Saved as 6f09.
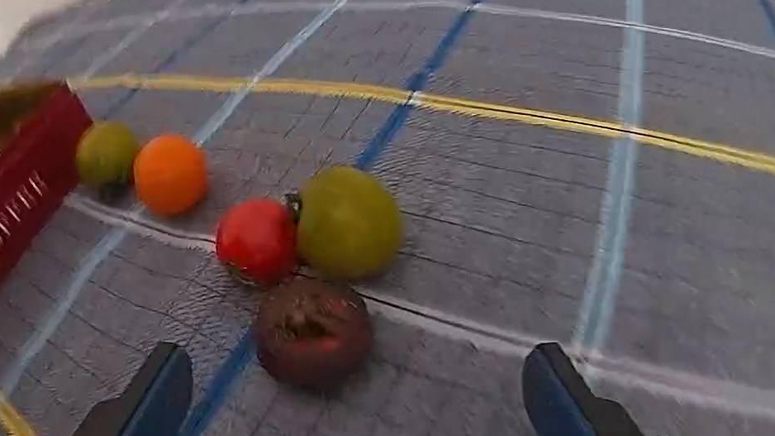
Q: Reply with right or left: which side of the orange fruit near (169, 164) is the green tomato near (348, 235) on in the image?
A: right
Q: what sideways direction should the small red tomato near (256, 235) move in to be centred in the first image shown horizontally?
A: right
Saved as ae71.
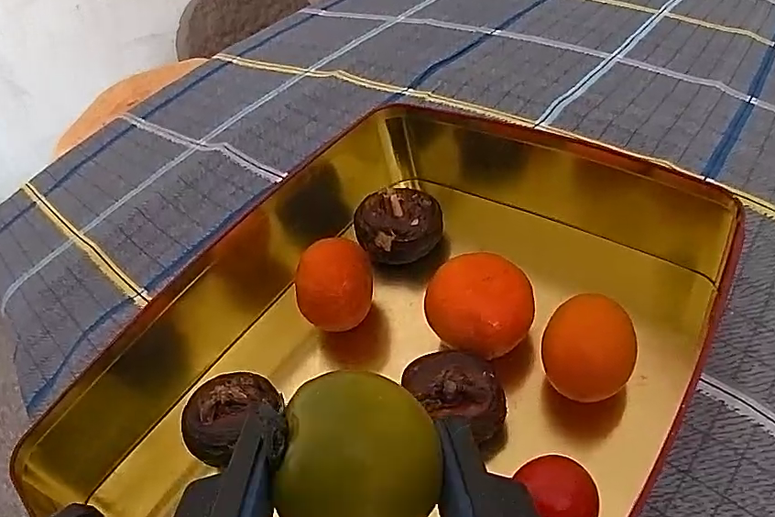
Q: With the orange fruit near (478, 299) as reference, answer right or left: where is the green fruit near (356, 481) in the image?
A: left
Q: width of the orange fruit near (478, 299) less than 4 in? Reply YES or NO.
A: YES.
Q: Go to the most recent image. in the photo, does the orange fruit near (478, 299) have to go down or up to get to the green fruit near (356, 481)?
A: down
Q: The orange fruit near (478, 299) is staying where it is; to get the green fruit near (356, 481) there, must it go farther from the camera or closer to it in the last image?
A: farther
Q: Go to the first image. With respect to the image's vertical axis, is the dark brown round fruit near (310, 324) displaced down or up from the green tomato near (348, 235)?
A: down
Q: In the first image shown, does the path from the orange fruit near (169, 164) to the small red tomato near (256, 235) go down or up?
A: down
